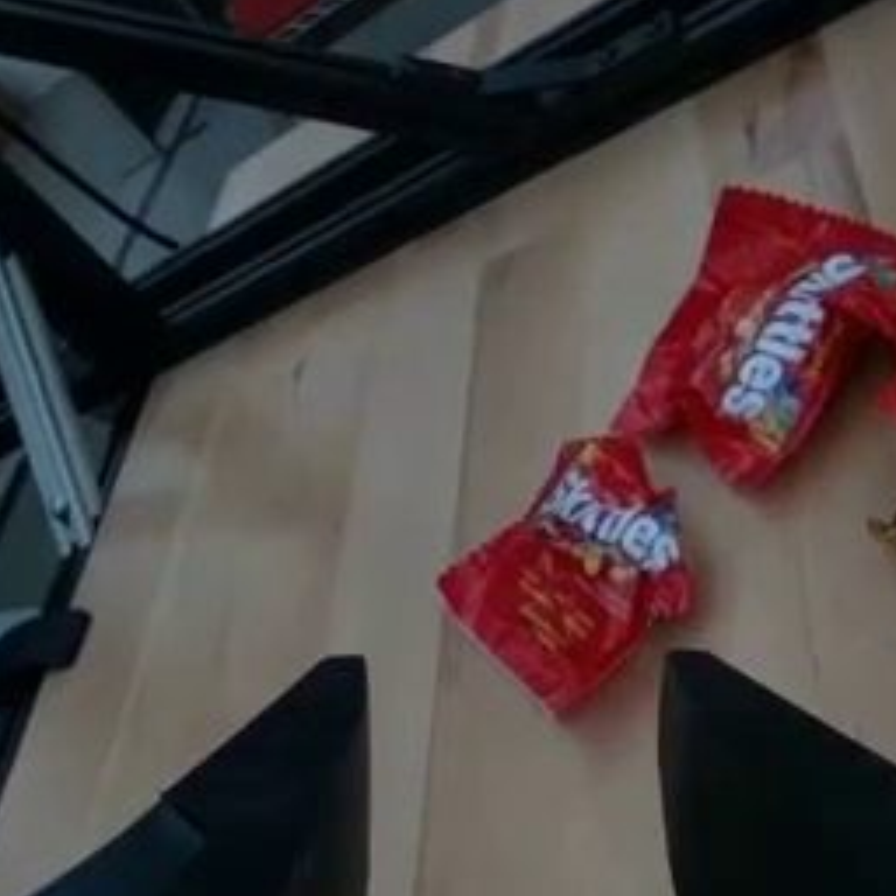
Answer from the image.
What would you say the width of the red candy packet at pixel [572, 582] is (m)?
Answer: 0.062 m
